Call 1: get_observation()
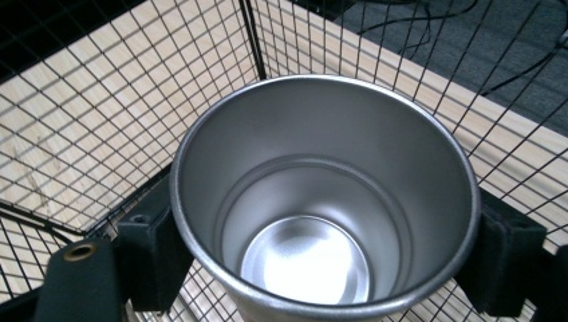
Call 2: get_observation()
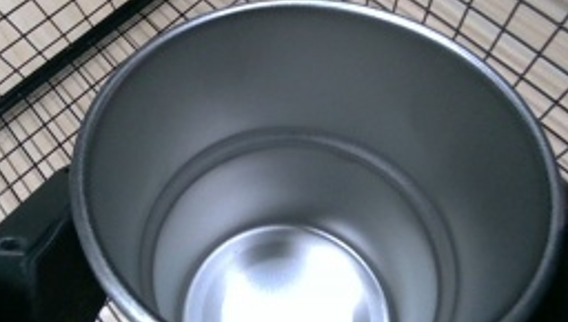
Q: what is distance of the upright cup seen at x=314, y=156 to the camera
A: 11.4 cm.
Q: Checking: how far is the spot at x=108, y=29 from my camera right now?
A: 21.8 cm.
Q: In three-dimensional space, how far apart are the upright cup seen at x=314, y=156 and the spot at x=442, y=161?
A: 3.1 cm.
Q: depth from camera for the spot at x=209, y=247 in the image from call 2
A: 12.6 cm.
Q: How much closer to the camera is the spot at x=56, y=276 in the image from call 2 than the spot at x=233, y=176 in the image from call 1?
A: 3.3 cm.
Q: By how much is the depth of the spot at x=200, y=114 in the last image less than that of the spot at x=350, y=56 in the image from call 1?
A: 21.2 cm.
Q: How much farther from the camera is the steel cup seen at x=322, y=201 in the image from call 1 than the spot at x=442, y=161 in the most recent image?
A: 3.4 cm.
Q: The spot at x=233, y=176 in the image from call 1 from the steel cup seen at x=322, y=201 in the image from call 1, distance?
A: 4.5 cm.
